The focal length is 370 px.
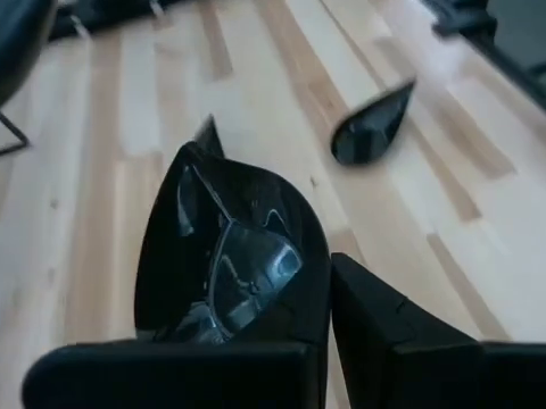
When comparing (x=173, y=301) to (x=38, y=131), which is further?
(x=38, y=131)

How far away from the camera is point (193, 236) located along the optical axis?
0.448ft

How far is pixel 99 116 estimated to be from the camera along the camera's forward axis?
0.411m

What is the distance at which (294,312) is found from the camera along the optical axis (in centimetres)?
6.8

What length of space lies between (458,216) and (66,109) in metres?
0.427

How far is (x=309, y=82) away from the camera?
0.371m

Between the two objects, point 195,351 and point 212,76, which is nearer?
point 195,351

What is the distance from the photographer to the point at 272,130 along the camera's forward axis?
0.339 metres

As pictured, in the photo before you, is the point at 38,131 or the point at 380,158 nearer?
the point at 380,158

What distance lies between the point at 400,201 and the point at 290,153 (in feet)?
0.337

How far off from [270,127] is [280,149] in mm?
31

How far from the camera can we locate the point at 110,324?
0.843 feet

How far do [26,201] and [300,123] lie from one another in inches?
10.34

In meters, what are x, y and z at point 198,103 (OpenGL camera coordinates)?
(-0.076, 0.104, -0.387)

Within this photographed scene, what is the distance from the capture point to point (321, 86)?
0.362 m

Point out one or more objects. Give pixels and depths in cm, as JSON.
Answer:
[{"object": "glossy black leaf-shaped mini plate", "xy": [232, 261], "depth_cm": 12.6}]

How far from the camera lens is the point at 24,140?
16.13 inches

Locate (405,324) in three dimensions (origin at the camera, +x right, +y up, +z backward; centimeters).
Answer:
(2.3, -2.1, -6.3)
